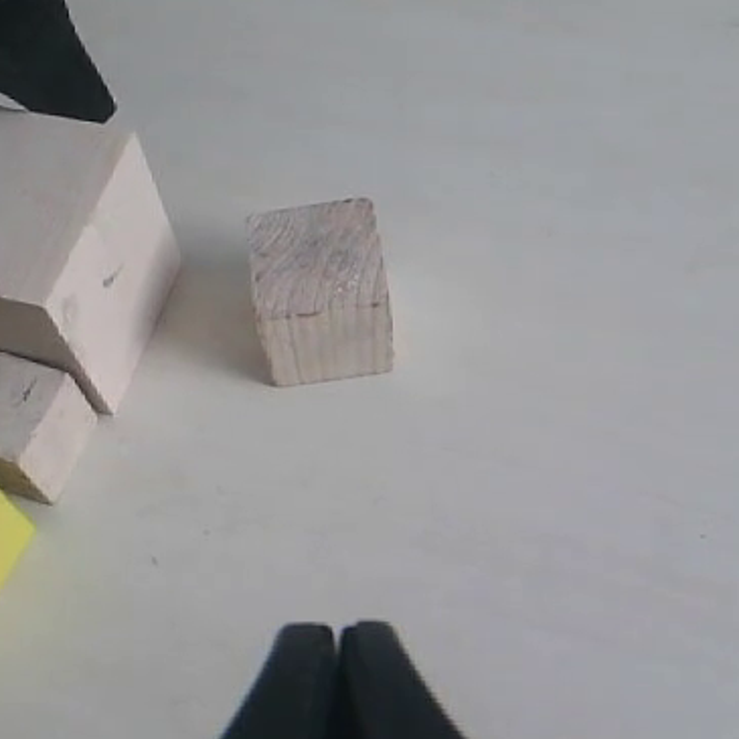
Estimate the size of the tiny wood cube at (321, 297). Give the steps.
Physical size: about 6.8 cm
Edges: (308, 207), (333, 379)
Apparent size = sqrt((333 - 308)^2 + (379 - 207)^2) = 174 px
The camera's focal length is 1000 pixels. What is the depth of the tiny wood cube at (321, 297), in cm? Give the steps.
Distance = focal length * physical size / apparent size = 1000 * 6.8 / 174 = 39.1 cm
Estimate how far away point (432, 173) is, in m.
0.445
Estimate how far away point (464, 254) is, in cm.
42.3
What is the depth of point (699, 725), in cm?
32.6
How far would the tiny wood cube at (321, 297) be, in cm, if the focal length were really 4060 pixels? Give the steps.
Distance = focal length * physical size / apparent size = 4060 * 6.8 / 174 = 158.7 cm
